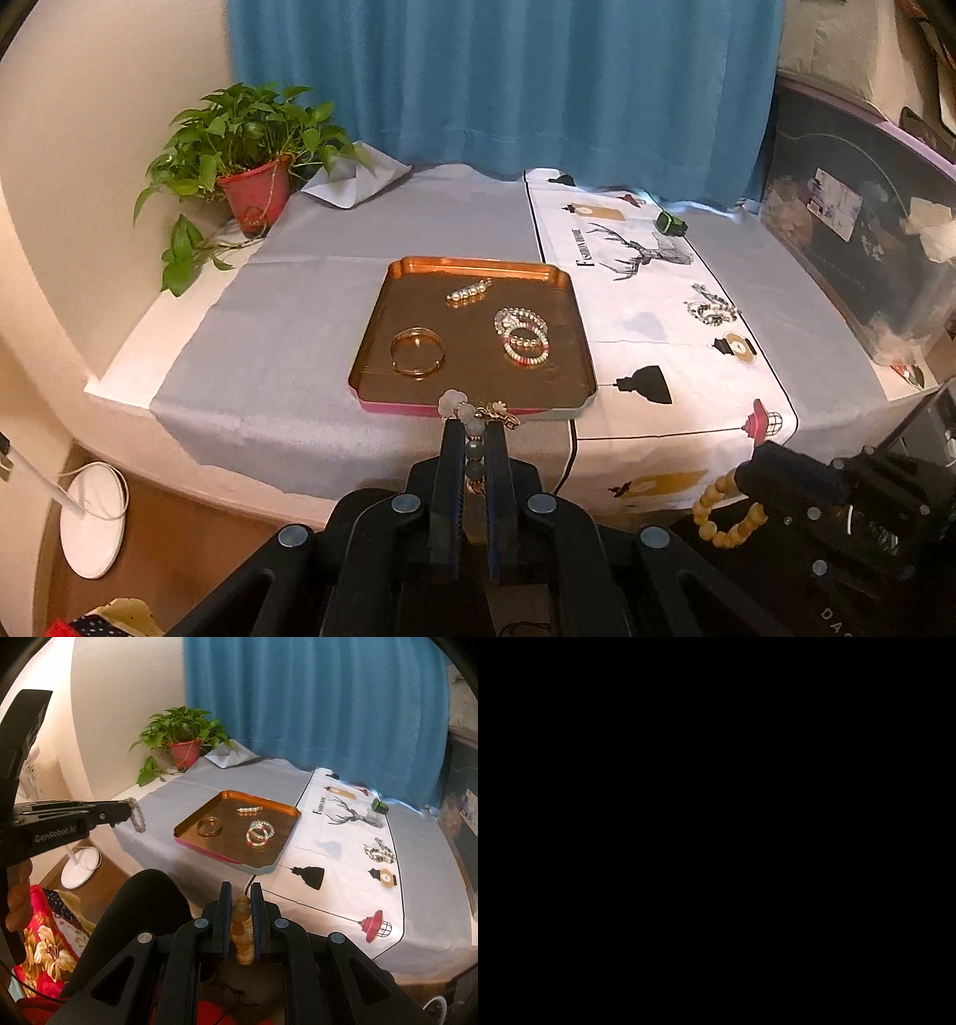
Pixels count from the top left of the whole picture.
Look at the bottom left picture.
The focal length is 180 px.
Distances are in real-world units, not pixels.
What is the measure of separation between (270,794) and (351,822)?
0.888ft

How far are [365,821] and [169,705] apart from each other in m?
0.987

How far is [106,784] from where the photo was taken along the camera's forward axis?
590mm

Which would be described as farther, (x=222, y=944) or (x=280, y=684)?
(x=280, y=684)

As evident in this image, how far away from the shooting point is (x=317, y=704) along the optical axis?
1.807 feet

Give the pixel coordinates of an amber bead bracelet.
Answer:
(241, 919)

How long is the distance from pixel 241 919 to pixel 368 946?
0.898 ft

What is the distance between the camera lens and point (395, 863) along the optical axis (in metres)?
0.334

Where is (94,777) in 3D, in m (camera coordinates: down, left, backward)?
(-0.245, 0.570, -0.529)

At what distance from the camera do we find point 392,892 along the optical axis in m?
0.277

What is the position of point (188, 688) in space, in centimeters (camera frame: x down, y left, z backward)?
(-80.5, 27.3, -71.0)

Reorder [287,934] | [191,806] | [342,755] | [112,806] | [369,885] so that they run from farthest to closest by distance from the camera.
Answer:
1. [342,755]
2. [191,806]
3. [369,885]
4. [112,806]
5. [287,934]

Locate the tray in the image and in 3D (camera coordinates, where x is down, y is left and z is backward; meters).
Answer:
[287, 812], at (-0.075, -0.133, -0.498)

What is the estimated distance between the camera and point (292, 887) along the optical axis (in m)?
0.312

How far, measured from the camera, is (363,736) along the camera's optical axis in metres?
0.511

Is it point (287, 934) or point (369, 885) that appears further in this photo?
point (369, 885)

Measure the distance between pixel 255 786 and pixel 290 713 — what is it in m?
0.410

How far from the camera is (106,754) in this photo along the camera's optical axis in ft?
1.763

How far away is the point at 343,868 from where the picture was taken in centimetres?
33.7
